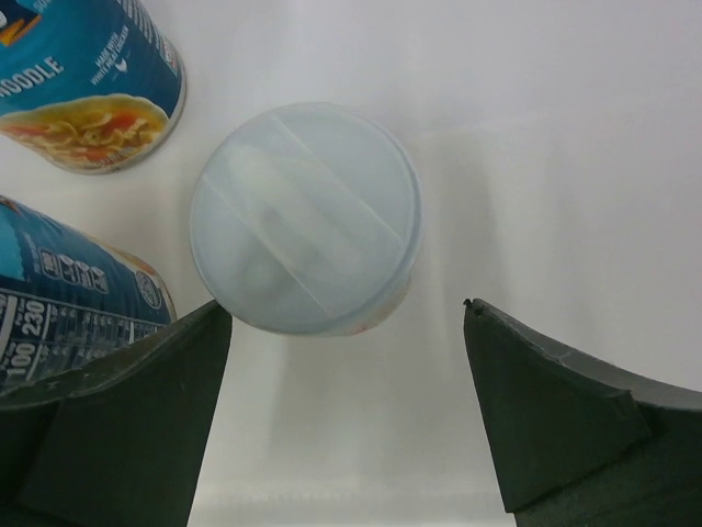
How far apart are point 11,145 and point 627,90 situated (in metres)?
0.29

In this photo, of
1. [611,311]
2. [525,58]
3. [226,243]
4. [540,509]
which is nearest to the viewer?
[540,509]

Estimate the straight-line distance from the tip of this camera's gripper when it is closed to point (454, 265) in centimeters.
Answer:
5.3

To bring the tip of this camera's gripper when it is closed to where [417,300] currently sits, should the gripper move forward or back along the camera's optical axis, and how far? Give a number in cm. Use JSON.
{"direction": "forward", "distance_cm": 2.3}

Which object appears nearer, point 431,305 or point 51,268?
point 51,268

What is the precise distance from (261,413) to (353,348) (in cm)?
4.5

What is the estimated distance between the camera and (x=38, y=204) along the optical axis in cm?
20.5

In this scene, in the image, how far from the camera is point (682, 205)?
166 millimetres

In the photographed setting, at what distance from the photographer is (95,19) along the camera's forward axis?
146mm

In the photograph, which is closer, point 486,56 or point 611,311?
point 611,311

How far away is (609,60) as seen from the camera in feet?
0.60

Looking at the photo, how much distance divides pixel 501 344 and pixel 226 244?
79mm

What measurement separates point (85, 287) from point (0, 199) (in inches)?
1.27

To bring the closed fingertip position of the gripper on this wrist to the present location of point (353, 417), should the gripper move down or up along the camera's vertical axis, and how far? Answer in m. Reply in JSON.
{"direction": "down", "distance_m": 0.042}

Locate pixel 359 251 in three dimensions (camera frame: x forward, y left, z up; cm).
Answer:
(11.0, -0.2, 0.3)

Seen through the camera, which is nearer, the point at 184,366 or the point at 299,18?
the point at 184,366

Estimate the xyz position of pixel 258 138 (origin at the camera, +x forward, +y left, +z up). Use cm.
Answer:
(12.1, 2.6, 3.5)

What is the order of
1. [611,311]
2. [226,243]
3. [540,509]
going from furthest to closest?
[611,311]
[226,243]
[540,509]

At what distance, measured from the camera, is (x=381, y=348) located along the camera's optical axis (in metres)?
0.17

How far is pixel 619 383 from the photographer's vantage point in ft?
0.26

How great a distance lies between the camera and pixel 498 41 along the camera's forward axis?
0.628 feet

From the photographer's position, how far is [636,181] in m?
0.17

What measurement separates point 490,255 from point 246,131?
10.6 cm

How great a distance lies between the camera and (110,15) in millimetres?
152

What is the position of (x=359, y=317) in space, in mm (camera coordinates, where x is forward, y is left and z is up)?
(109, -2, -13)

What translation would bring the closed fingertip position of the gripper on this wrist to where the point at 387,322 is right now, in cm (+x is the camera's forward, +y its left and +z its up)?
(2.2, -1.7, -0.6)

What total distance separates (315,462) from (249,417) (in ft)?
0.10
